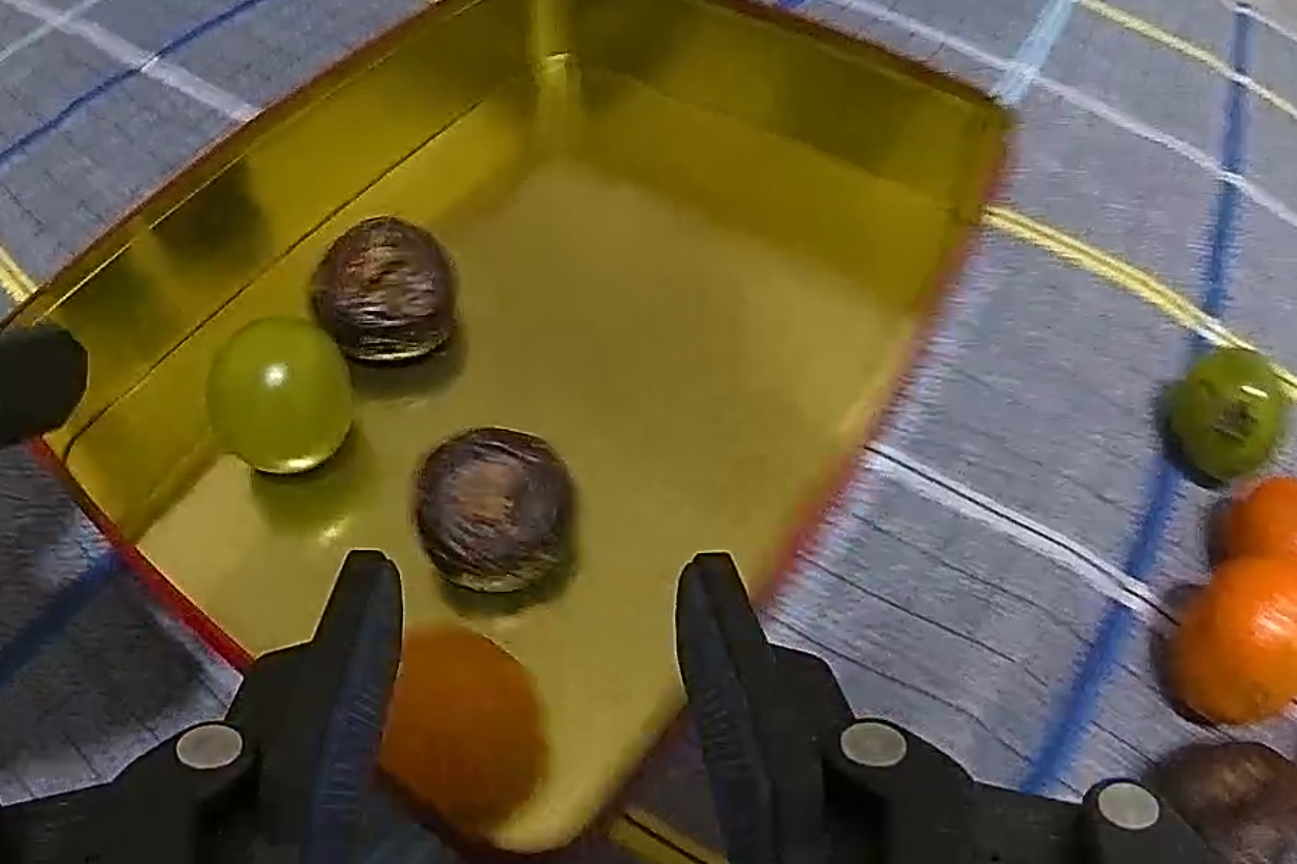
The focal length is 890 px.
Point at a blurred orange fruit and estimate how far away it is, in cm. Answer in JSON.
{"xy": [462, 719], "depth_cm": 17.5}
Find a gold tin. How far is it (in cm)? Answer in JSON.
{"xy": [687, 13], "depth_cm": 27.8}
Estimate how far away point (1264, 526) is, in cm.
15.7
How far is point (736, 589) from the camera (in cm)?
10.4
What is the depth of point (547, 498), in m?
0.18
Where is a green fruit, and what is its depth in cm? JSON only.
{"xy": [278, 395], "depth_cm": 19.4}
